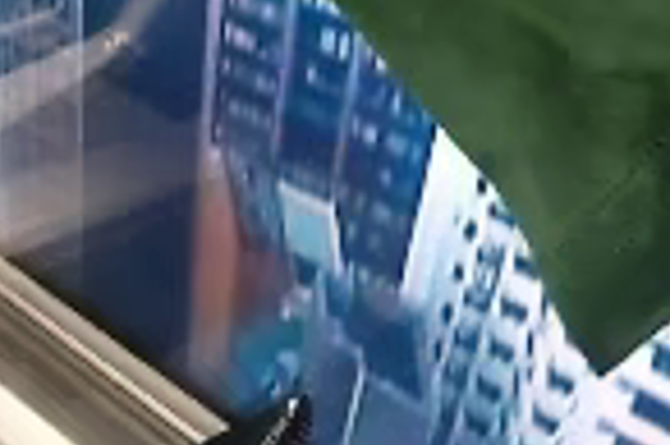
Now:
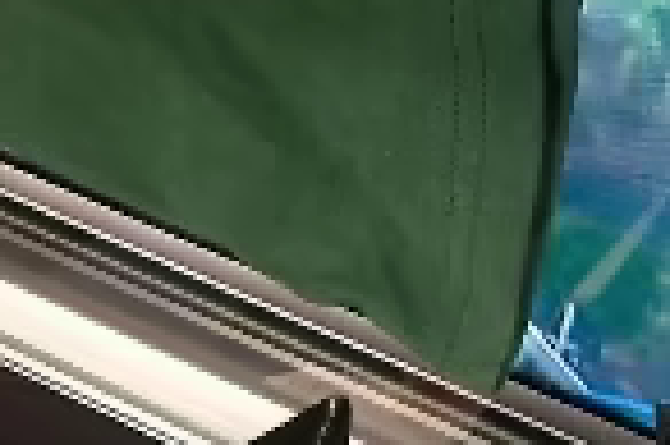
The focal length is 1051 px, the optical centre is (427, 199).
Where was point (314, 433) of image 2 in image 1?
on the gripper
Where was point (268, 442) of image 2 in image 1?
on the gripper
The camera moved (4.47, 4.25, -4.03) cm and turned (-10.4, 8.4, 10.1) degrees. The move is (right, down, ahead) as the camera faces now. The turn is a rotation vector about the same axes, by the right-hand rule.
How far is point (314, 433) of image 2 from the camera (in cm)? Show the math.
Same point in image 1: it moves with the camera, so can't triangulate
Estimated depth ≈ 17.4 cm
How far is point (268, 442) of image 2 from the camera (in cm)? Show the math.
Same point in image 1: it moves with the camera, so can't triangulate
Estimated depth ≈ 16.7 cm
